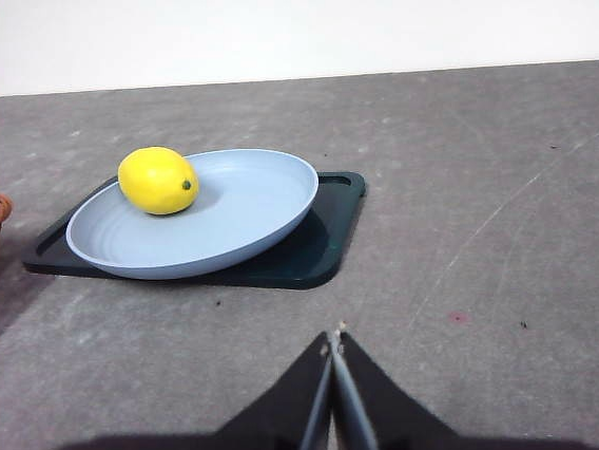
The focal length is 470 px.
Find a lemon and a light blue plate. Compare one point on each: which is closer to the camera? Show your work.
Lemon: at (157, 179), depth ≈ 38.4 cm
Light blue plate: at (257, 192), depth ≈ 42.6 cm
Compare the depths: 38.4 < 42.6
Closer: lemon
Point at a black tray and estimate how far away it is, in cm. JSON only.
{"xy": [305, 259], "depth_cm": 34.5}
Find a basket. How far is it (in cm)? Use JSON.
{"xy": [0, 205], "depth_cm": 34.5}
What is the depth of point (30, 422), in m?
0.262
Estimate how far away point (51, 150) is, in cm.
60.6
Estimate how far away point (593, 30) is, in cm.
64.0
